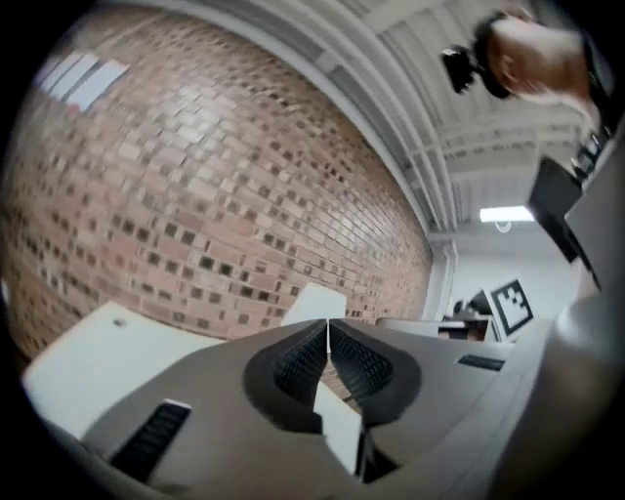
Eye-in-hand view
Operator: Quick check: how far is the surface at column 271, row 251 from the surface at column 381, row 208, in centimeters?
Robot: ~97.8 centimeters
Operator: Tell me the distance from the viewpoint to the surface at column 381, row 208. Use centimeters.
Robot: ~117.3 centimeters
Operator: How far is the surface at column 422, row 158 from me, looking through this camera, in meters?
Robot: ~1.124 meters
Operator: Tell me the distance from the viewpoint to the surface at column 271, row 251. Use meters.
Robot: ~0.615 meters
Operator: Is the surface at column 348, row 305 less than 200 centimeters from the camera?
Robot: yes
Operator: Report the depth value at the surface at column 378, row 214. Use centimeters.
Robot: ~114.1 centimeters
